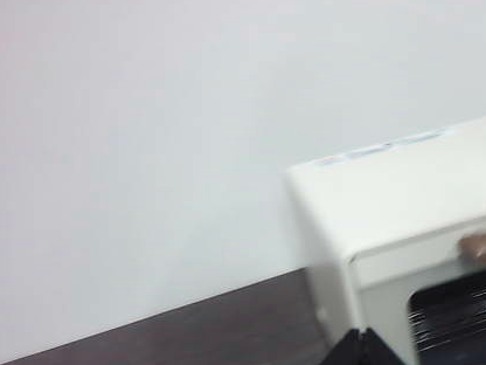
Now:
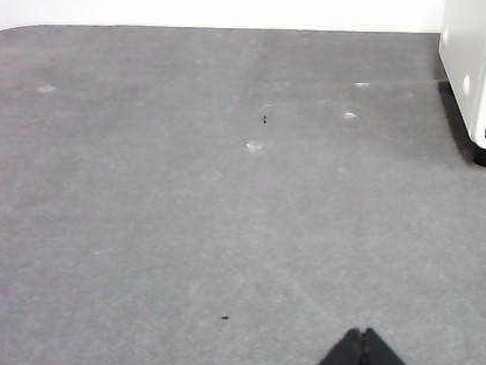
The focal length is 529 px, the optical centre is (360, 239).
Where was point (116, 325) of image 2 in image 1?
out of view
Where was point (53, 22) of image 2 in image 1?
out of view
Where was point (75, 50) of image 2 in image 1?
out of view
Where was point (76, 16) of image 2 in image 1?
out of view
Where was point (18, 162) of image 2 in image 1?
out of view
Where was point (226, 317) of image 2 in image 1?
out of view
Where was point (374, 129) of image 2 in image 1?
out of view
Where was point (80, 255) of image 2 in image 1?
out of view
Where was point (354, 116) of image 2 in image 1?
out of view
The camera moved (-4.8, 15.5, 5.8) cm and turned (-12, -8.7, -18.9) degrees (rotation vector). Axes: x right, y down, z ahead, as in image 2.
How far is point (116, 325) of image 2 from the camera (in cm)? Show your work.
In image 1: out of view, so can't triangulate
Estimated depth ~ 26.5 cm
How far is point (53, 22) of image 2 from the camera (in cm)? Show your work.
In image 1: out of view, so can't triangulate
Estimated depth ~ 66.4 cm
